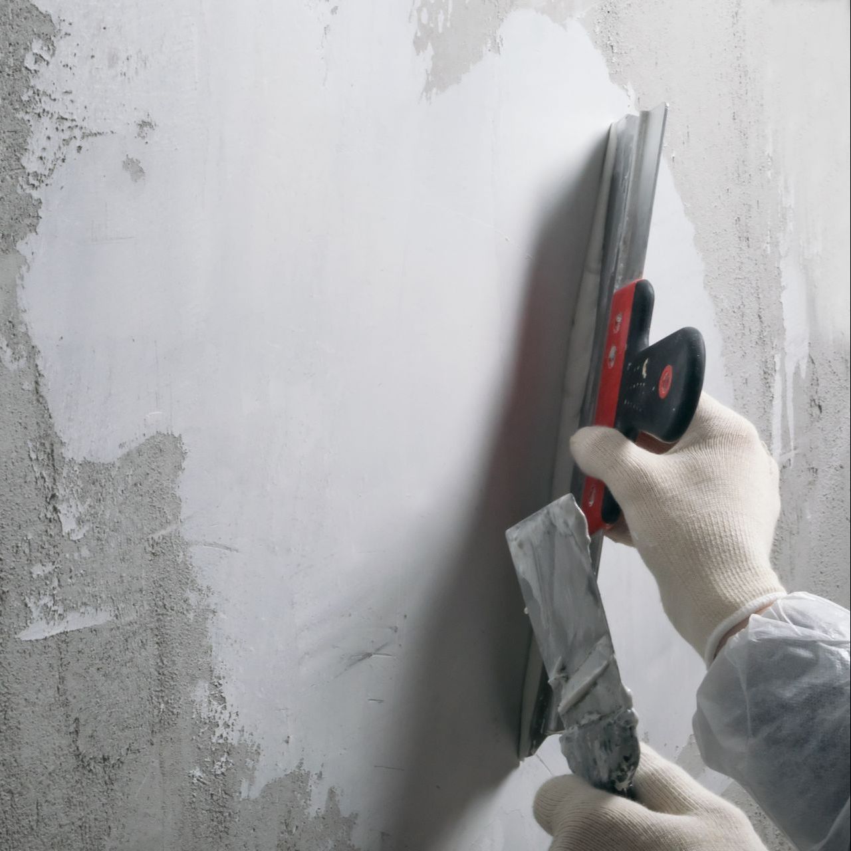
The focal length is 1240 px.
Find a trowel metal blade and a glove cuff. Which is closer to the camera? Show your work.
Trowel metal blade: pixel (589, 344), depth ~ 90.7 cm
Glove cuff: pixel (736, 620), depth ~ 73.7 cm
Comparison: 73.7 < 90.7
Answer: glove cuff
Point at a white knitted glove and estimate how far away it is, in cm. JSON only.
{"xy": [695, 518], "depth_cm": 76.7}
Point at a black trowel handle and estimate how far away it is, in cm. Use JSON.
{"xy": [659, 394], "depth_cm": 76.5}
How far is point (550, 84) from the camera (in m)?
0.884
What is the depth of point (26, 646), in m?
0.700
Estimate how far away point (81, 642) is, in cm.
71.9
